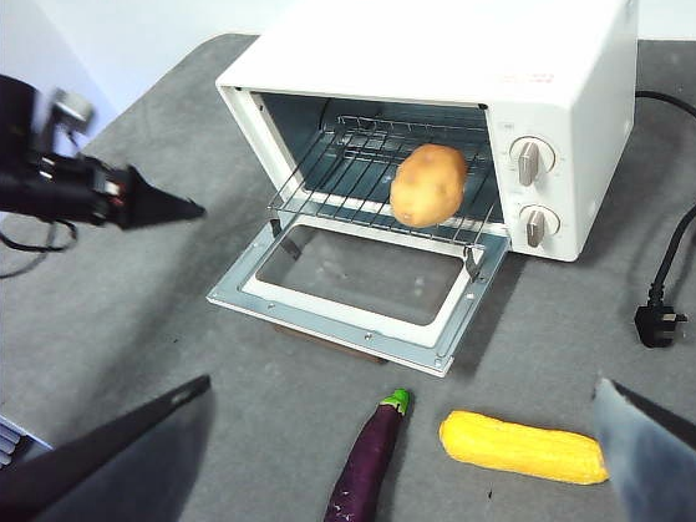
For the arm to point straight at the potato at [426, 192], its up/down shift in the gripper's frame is 3.3 cm down.
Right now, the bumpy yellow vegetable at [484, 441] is 32.0 cm from the gripper tips.
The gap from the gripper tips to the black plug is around 39.3 cm.
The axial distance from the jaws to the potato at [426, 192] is 37.0 cm.
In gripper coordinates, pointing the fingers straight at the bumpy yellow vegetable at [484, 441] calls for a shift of 6.2 cm to the right and 19.9 cm down.
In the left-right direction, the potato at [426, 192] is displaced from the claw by 2.0 cm to the right.
